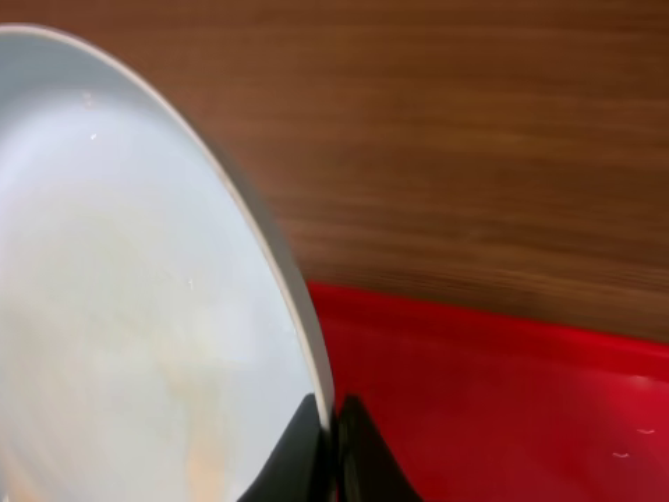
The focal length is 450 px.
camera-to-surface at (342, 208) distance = 269 millimetres.
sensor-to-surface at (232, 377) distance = 116 millimetres.
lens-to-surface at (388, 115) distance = 279 millimetres.
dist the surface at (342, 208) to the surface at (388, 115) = 66 millimetres.
